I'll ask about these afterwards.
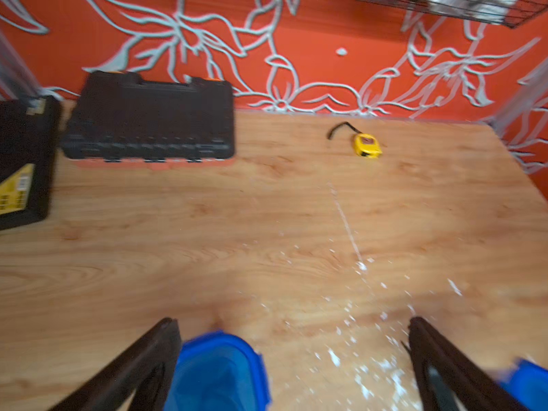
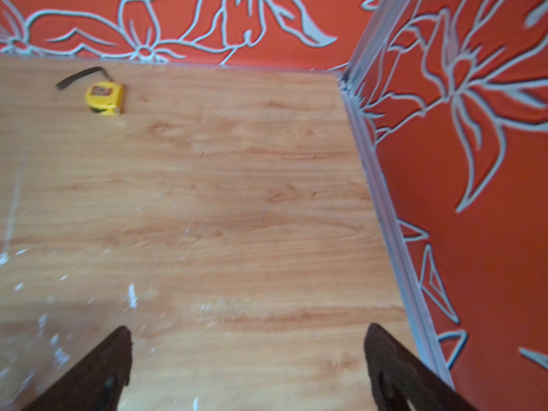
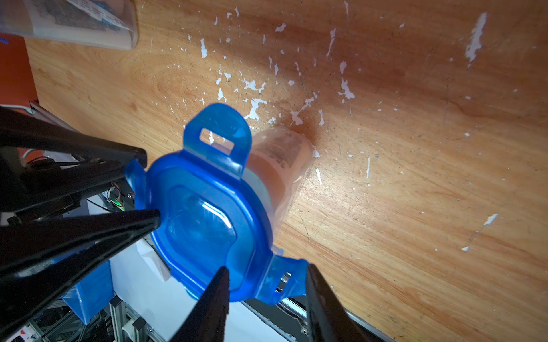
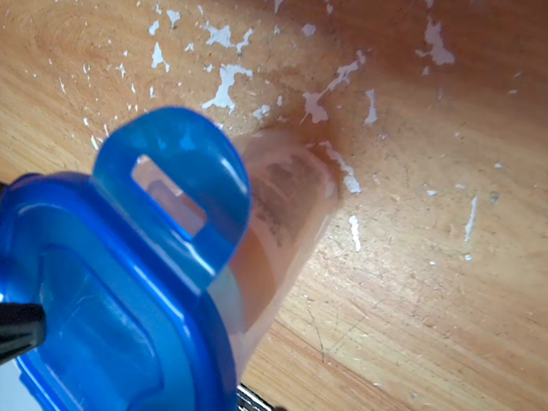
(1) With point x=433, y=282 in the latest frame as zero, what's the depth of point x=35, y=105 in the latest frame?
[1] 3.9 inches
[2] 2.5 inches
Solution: 2
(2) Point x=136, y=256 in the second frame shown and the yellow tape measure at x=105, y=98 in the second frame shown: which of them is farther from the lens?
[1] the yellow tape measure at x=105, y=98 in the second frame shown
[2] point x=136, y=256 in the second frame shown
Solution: 1
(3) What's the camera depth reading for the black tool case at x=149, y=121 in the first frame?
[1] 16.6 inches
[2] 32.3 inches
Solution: 1
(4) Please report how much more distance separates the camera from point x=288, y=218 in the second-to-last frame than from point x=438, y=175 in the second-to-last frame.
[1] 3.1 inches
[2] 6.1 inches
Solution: 1
